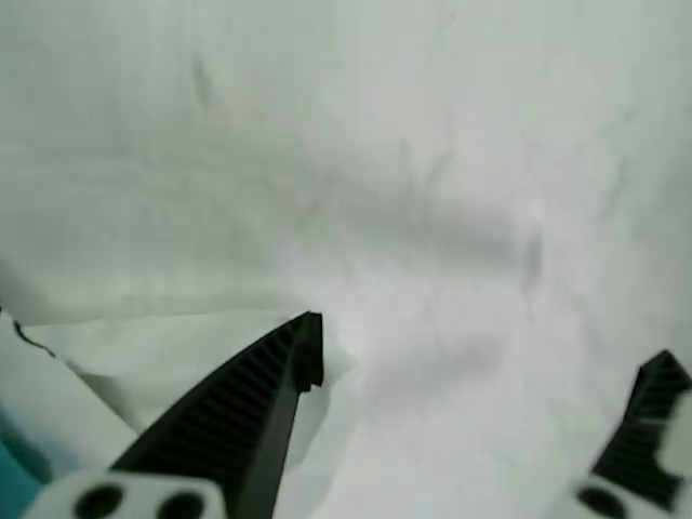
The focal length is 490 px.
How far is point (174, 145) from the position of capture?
5.14 inches

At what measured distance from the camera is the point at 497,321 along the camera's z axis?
146 mm

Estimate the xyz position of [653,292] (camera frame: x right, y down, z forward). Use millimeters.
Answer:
(89, 10, 143)

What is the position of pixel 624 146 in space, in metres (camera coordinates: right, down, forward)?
(0.074, -0.030, 0.130)

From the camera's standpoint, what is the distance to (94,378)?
0.139 meters

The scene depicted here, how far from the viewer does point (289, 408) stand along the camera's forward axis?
112 millimetres

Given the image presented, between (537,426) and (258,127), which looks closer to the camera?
(258,127)

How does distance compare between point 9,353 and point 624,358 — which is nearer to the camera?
point 9,353

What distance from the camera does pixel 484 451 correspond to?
0.160 meters

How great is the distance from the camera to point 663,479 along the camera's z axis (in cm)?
7.6

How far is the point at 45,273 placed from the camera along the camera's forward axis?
14.2cm

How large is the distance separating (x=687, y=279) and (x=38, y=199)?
18.5 centimetres

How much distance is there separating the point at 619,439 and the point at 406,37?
10.0 centimetres

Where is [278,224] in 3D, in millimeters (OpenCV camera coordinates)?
(-19, -10, 137)

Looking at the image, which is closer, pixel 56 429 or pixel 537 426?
pixel 56 429

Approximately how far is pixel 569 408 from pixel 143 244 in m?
0.139

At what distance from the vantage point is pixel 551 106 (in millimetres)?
127

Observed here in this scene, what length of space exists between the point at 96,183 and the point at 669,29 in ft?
0.505

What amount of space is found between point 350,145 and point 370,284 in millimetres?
40

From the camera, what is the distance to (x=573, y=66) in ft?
0.407

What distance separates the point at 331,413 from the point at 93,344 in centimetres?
7.3
